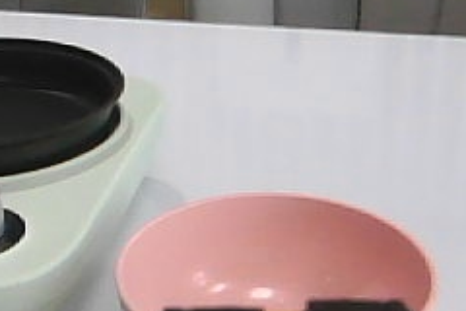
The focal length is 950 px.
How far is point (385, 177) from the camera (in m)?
0.615
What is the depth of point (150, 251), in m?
0.409
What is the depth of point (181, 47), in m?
0.847
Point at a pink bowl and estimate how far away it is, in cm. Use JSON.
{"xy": [270, 253], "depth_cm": 44.1}
